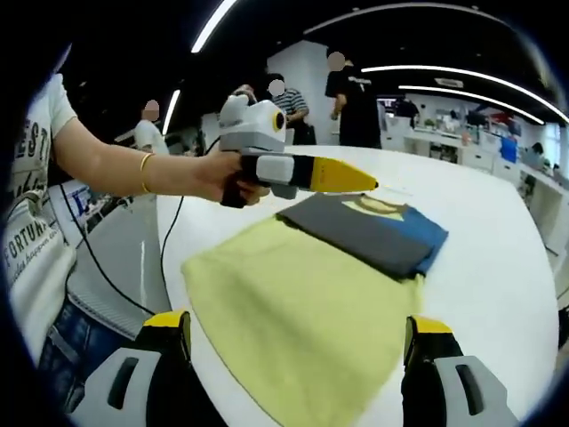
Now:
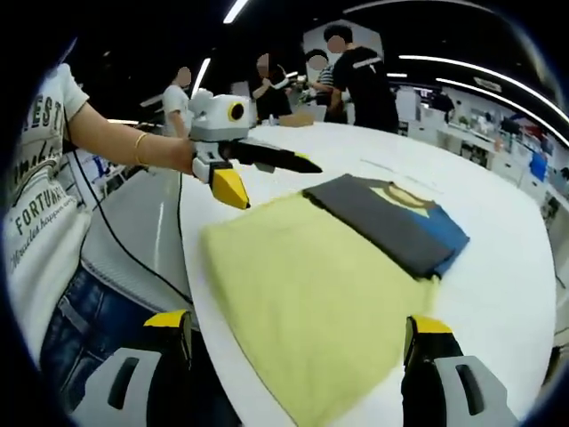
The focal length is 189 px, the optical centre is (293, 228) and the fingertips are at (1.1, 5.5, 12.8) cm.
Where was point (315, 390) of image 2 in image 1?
[316, 403]
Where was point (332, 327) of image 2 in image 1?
[322, 340]
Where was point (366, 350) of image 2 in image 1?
[361, 356]
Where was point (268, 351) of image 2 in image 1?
[261, 373]
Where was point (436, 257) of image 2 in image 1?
[416, 257]
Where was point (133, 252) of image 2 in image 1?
[118, 286]
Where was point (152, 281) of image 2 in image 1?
[137, 314]
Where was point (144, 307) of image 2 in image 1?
[132, 340]
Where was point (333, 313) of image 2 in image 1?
[321, 326]
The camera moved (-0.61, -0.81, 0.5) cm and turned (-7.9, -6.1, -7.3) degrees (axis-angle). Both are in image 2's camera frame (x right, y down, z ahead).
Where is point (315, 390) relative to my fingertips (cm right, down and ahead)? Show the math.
Match in image 1: (316, 403)
Lens distortion: too large to triangulate
Estimated depth ≈ 12.8 cm
Right of the camera ≈ 2.0 cm
Down from the camera ≈ 15.1 cm
From the fingertips = (right, down, depth) - fingertips = (2.0, 15.1, 12.8) - (1.1, 5.5, 12.8) = (0.9, 9.6, 0.0) cm
If I closed now, would that point be between the fingertips? no
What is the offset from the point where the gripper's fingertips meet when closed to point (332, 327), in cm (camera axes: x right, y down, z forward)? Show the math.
Match in image 1: (322, 340)
Lens distortion: too large to triangulate
Estimated depth ≈ 18.1 cm
Right of the camera ≈ 4.2 cm
Down from the camera ≈ 10.6 cm
From the fingertips = (right, down, depth) - fingertips = (4.2, 10.6, 18.1) - (1.1, 5.5, 12.8) = (3.1, 5.1, 5.3) cm
If I closed now, would that point be between the fingertips? no
